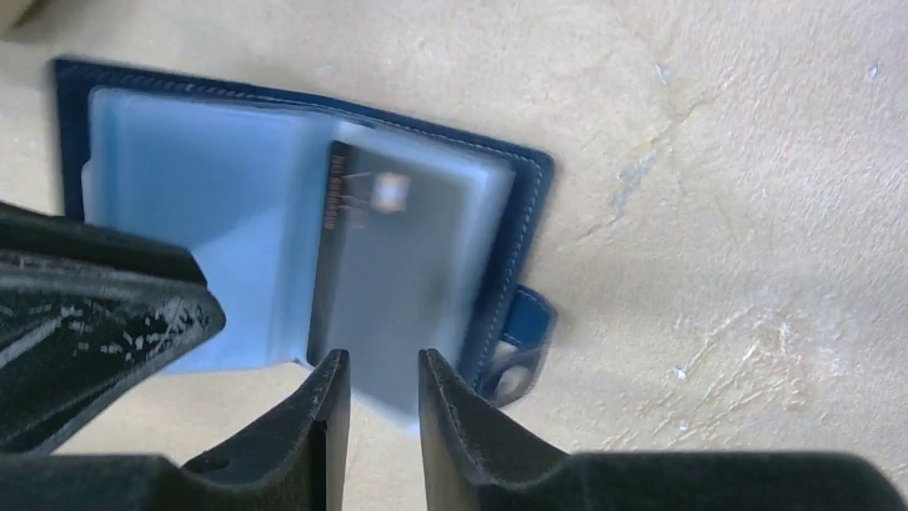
left/right distance from the fingertips to the card holder at (508, 320)
Tell me briefly.
Looks like 4.2 centimetres to the right.
What direction, left or right, puts the gripper in line with the wallet at (350, 213)? Tell me briefly.
Left.
How far is the wallet at (350, 213) from where the picture was taken? Tell me briefly.
About 17.8 centimetres from the camera.
How far forward of the tool tip is the card holder at (508, 320), along the tool axis? Tell me briefly.
2.8 centimetres from the fingertips.
